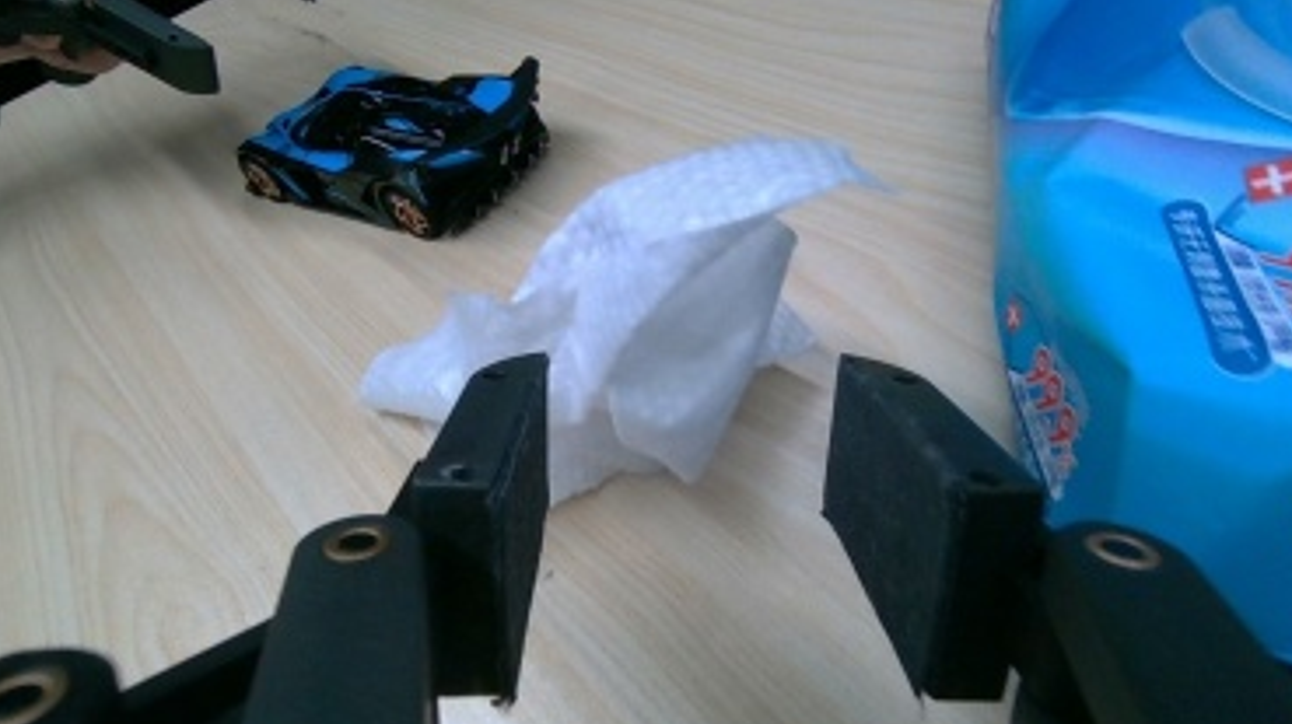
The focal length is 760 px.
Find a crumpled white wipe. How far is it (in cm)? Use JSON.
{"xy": [663, 306], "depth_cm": 13.6}
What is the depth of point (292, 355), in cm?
24.6
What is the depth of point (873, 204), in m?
0.225
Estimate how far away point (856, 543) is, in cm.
9.4
